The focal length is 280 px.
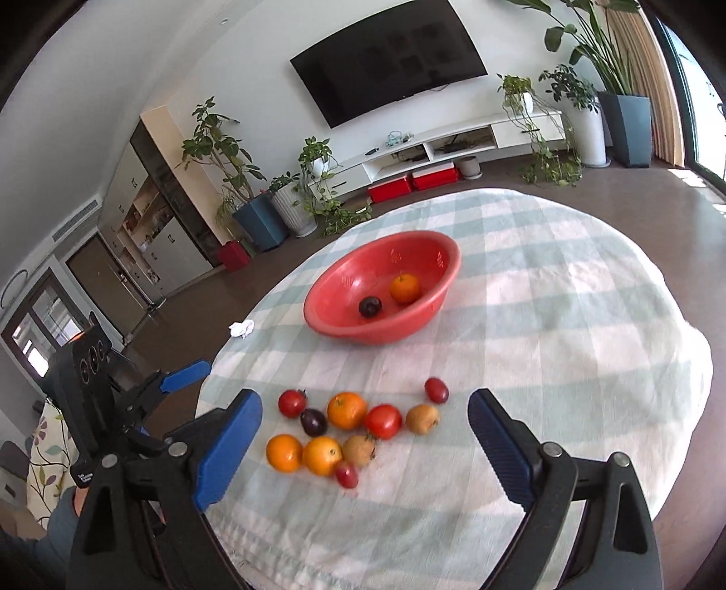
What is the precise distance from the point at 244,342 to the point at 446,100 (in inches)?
85.44

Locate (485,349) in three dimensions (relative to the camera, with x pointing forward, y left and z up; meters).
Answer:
(0.245, -0.115, -0.033)

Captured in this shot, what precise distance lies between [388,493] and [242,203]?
2.97m

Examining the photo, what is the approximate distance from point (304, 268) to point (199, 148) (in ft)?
7.16

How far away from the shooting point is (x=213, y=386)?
407mm

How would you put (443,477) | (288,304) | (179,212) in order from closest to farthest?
(443,477)
(288,304)
(179,212)

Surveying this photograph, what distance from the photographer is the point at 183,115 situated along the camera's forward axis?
203.2 centimetres

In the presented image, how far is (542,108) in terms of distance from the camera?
116.7 cm

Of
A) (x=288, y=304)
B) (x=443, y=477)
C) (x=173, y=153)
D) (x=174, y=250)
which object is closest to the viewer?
(x=443, y=477)

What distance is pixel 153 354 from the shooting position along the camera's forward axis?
2474 millimetres

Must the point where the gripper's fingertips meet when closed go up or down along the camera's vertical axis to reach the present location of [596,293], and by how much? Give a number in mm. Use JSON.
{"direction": "up", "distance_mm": 59}

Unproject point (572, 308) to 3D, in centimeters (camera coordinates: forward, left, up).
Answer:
(22.3, -21.0, 0.7)

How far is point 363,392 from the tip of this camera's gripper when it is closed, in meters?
0.15

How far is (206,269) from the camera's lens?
10.978 feet

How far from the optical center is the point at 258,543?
17.9cm

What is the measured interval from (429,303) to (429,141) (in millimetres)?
1876

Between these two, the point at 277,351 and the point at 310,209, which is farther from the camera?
the point at 310,209

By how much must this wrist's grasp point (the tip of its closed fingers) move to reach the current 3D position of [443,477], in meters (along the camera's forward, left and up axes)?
(0.050, -0.059, -0.086)

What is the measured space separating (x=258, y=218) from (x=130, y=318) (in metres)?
4.00

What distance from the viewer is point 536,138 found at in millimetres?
1264

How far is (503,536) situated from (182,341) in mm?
2778

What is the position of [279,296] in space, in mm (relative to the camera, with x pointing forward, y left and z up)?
(533, 167, 38)

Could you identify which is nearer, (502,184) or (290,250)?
(502,184)

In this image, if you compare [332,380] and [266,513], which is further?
[332,380]

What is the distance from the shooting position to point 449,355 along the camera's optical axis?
0.857ft

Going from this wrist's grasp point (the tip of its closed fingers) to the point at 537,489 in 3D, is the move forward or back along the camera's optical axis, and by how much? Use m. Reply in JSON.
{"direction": "back", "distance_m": 0.075}

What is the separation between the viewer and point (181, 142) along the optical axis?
2237mm
